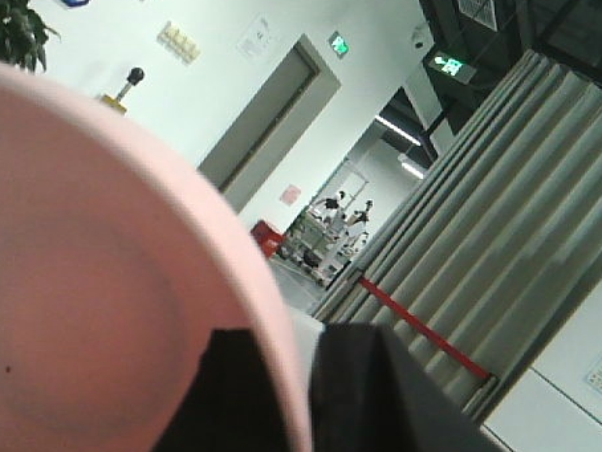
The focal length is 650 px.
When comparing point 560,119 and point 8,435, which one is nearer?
point 8,435

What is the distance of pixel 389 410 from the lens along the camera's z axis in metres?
0.090

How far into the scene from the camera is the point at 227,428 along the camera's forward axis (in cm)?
8.5

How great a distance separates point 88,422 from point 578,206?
2416 millimetres

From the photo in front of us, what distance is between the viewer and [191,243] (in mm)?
136

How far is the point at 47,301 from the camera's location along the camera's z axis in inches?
6.01

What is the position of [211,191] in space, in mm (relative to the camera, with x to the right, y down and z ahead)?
(-16, -6, 113)

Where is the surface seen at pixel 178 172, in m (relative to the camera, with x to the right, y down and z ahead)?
(-0.019, -0.008, 0.100)

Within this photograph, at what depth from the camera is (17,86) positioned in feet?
0.300

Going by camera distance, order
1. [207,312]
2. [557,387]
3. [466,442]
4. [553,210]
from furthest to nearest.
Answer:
[553,210] → [557,387] → [207,312] → [466,442]

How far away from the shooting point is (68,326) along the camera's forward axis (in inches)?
6.05

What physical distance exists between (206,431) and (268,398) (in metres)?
0.011

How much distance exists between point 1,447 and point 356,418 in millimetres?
102

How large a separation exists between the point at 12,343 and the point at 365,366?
9.5 centimetres

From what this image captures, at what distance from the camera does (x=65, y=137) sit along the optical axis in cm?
12.2

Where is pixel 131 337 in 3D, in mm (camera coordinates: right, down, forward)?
(-39, 26, 152)

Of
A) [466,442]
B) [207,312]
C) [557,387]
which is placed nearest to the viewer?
[466,442]

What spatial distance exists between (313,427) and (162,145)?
5.3cm

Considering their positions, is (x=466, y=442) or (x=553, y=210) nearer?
(x=466, y=442)

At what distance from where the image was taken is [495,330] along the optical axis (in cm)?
233.1

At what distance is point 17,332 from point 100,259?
0.028m

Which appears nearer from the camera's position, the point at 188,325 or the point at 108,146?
the point at 108,146

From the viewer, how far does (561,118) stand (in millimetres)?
2438
